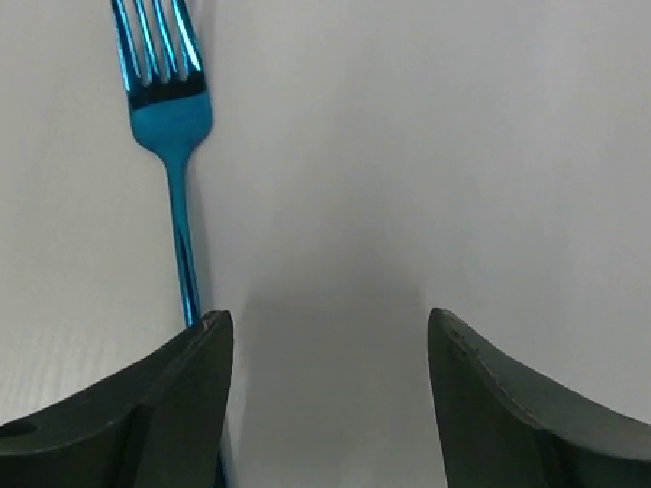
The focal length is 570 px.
point (x=152, y=469) observed depth - 84 mm
viewer distance to the blue fork seen at (x=163, y=120) - 165 mm
distance from point (x=341, y=34) to the blue fork seen at (x=163, y=120) - 59 mm
closest to lens, point (x=527, y=9) or point (x=232, y=333) - Point (x=232, y=333)
camera-to-point (x=341, y=34) distance - 172 mm
point (x=650, y=13) observed depth - 170 mm
lens-to-point (x=71, y=280) distance - 165 mm
3D distance between point (x=232, y=333) and point (x=152, y=469) - 64 mm
